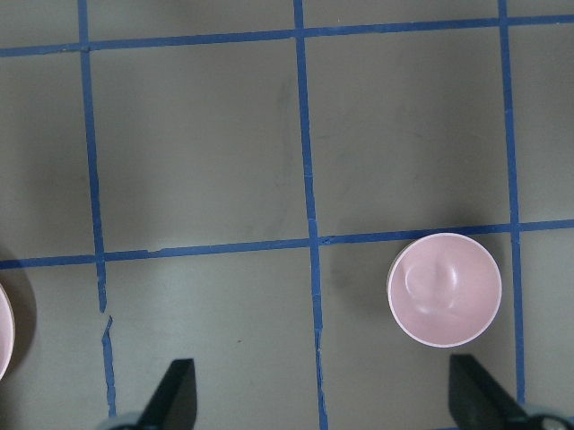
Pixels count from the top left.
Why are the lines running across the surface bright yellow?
The lines are actually blue, not yellow.
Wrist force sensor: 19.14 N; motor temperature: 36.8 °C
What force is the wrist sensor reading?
The wrist force sensor reads 19.14 N.
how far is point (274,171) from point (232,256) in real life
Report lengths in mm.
108 mm.
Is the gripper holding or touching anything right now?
No, the gripper doesn't appear to be holding or touching anything.
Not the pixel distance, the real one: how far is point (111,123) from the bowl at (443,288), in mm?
418 mm.
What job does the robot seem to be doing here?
Possibly picking up or moving dishes
